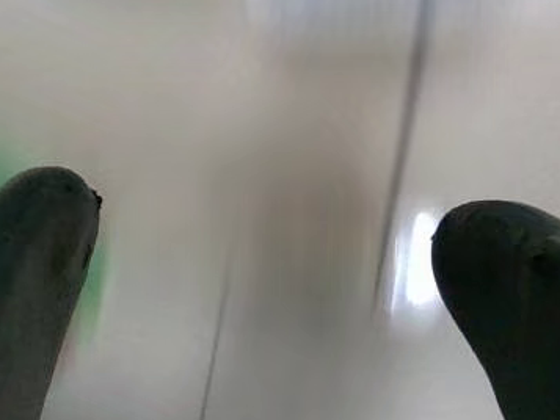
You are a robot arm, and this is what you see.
Prompt: What's the depth of the surface at column 36, row 284 in this frame?
Options: 72 millimeters | 146 millimeters | 295 millimeters | 594 millimeters
Response: 72 millimeters

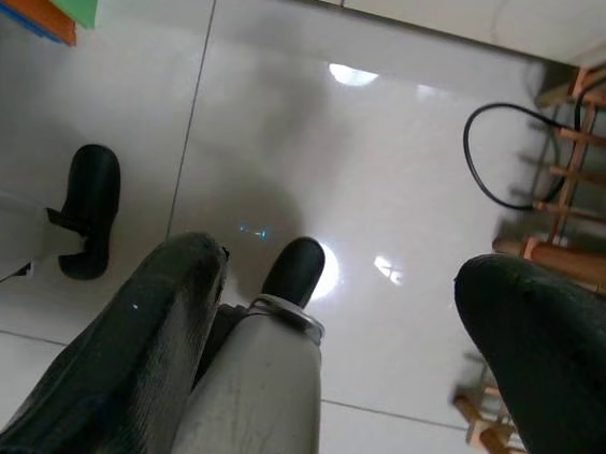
Prompt: What's the depth of the surface at column 495, row 174 in this frame?
Options: 2532 millimeters | 1273 millimeters | 640 millimeters | 5035 millimeters
Response: 640 millimeters

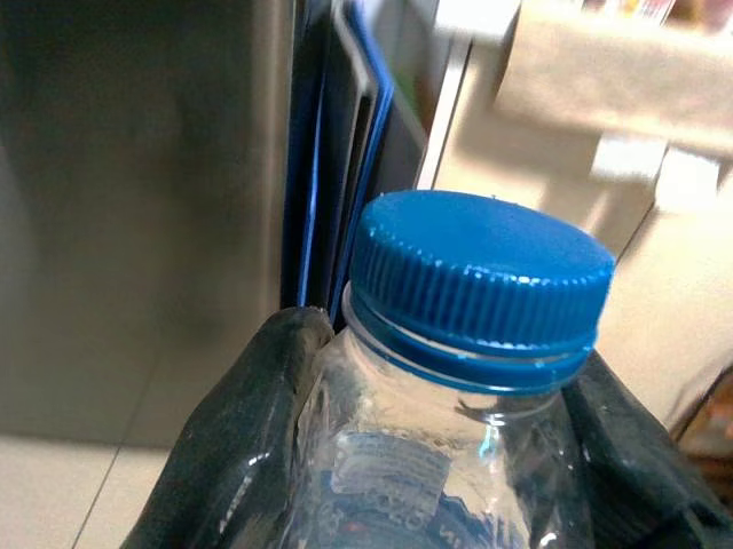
Prompt: What's the depth of the surface at column 430, row 175 in this frame?
Options: 334 millimeters | 521 millimeters
Response: 521 millimeters

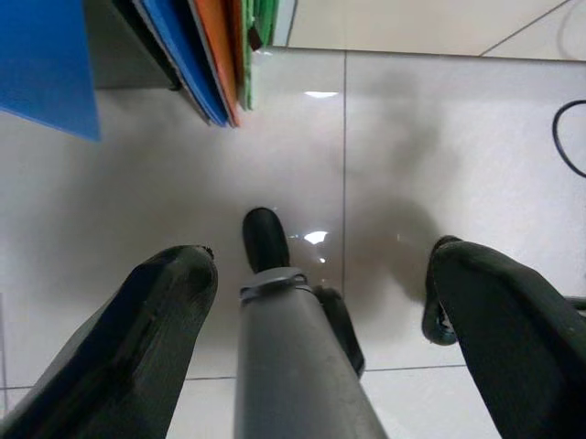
Prompt: What's the depth of the surface at column 168, row 343 in this frame?
Options: 143 millimeters | 70 millimeters | 598 millimeters | 293 millimeters
Response: 70 millimeters

